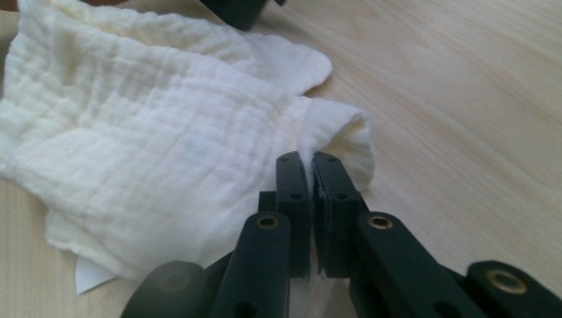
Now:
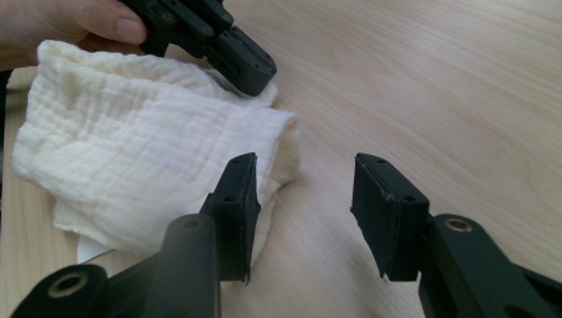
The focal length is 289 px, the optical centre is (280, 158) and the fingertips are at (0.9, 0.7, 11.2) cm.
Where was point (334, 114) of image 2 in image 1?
[355, 94]
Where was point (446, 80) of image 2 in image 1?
[498, 55]
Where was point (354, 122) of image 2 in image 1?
[379, 105]
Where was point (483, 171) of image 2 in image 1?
[552, 178]
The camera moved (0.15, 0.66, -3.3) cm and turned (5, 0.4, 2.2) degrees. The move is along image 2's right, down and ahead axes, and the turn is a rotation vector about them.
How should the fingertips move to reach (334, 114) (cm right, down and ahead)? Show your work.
Match in image 1: (355, 94)
Lens distortion: small
Without the rotation = (355, 94) rotated by (-5, -0.4, -2.2) degrees = (350, 117)
Parallax in x = 350 - 334 = 16 px
Pixels from centre = 350 - 280 = 70 px
Depth = (focal length * move right - pixels from centre * move ahead) / parallax = (289 * 0.15 - 70 * (-3.3)) / 16 = (43.35 - (-231)) / 16 = 274.35 / 16 = 17.1 cm
Right of the camera = (x - centre x) * depth / focal length = (334 - 280) * 17.1 / 289 = 3.2 cm
Down from the camera = (y - centre y) * depth / focal length = (114 - 158) * 17.1 / 289 = -2.6 cm
Offset = (right, down, depth) - fingertips = (3.2, -2.6, 17.1) - (0.9, 0.7, 11.2) = (2.3, -3.3, 5.9) cm
Would closing now pinch that exact spot? no
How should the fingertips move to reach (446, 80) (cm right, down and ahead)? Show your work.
Match in image 1: (498, 55)
Lens distortion: small
Without the rotation = (498, 55) rotated by (-5, -0.4, -2.2) degrees = (485, 75)
Parallax in x = 485 - 446 = 39 px
Pixels from centre = 485 - 280 = 205 px
Depth = (focal length * move right - pixels from centre * move ahead) / parallax = (289 * 0.15 - 205 * (-3.3)) / 39 = (43.35 - (-676.5)) / 39 = 719.85 / 39 = 18.5 cm
Right of the camera = (x - centre x) * depth / focal length = (446 - 280) * 18.5 / 289 = 10.6 cm
Down from the camera = (y - centre y) * depth / focal length = (80 - 158) * 18.5 / 289 = -5.0 cm
Offset = (right, down, depth) - fingertips = (10.6, -5.0, 18.5) - (0.9, 0.7, 11.2) = (9.7, -5.7, 7.3) cm
Would closing now pinch that exact spot? no
